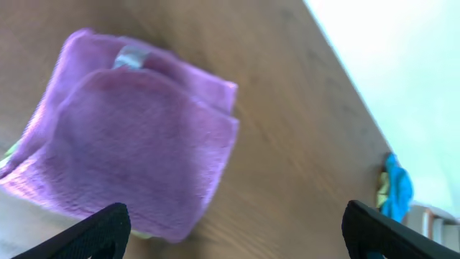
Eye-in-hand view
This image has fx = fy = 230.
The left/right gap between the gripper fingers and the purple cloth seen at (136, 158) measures 0.084 metres to the left.
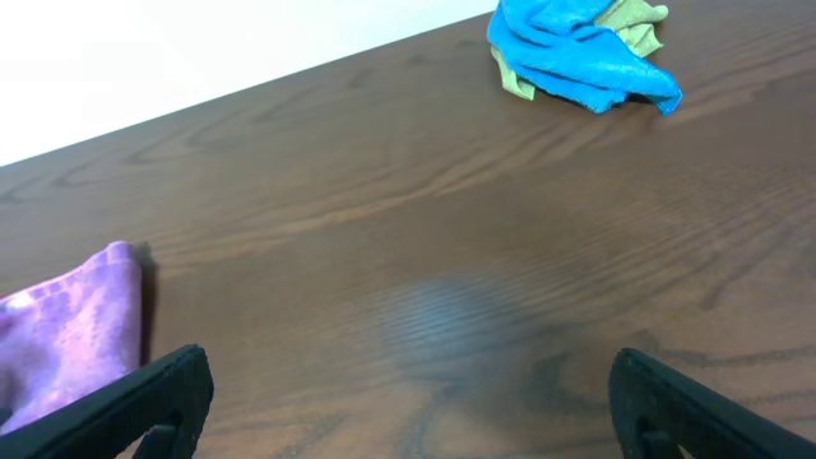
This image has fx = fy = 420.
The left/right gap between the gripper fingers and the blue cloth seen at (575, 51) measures 0.175 metres to the right.
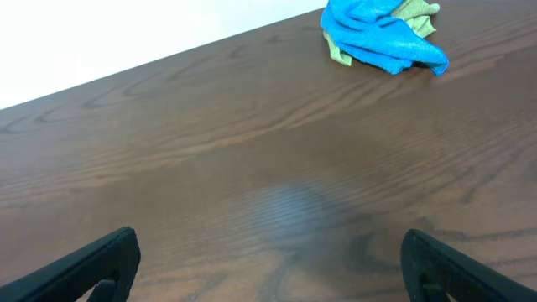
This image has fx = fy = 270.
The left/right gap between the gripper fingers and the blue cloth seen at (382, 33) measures 0.180 metres to the right.
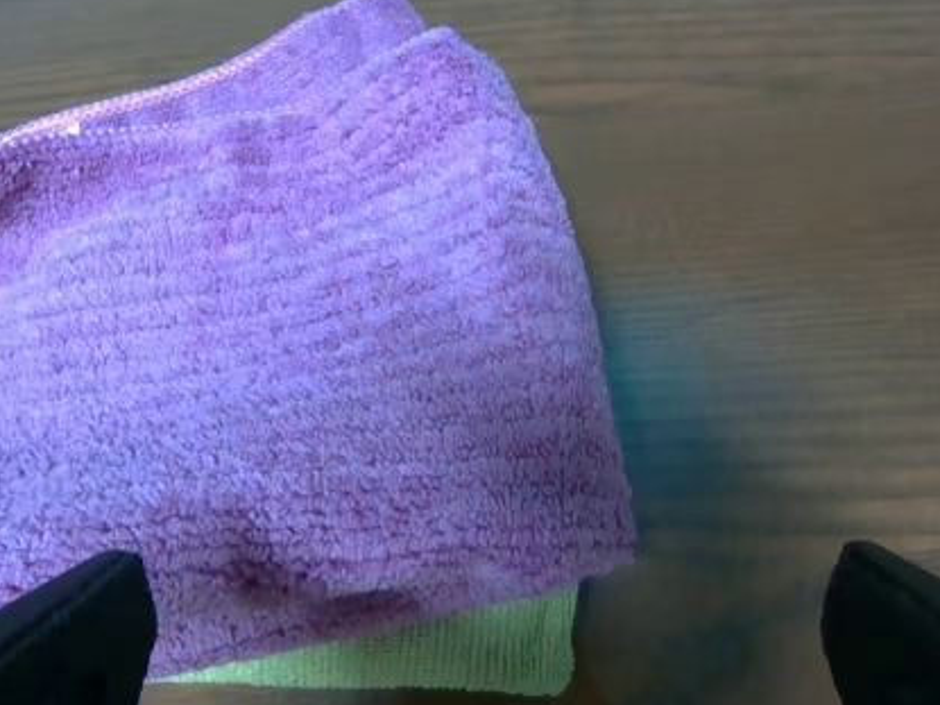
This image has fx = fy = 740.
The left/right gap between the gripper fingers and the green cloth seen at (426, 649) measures 0.009 metres to the left.
